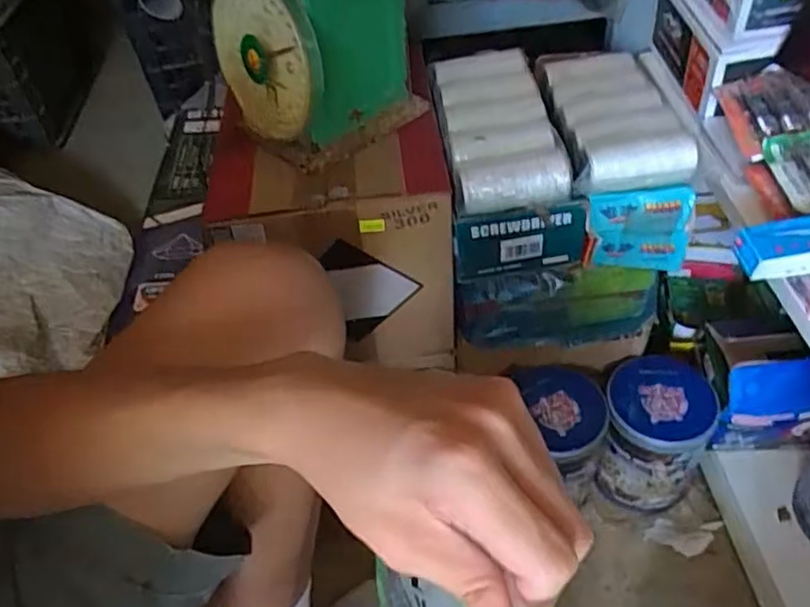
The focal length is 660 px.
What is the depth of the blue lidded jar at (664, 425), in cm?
75.0
